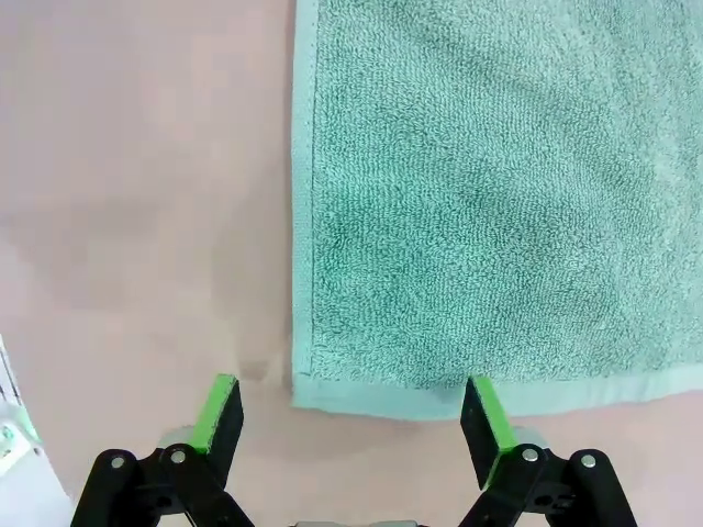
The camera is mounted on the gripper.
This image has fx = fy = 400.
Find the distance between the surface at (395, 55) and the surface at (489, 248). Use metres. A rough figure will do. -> 0.08
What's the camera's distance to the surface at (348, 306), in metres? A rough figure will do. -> 0.14
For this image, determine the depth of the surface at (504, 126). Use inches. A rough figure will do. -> 5
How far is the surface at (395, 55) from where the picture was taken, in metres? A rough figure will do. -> 0.12
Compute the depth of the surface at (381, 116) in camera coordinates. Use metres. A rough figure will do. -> 0.13
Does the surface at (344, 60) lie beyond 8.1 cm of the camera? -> Yes.
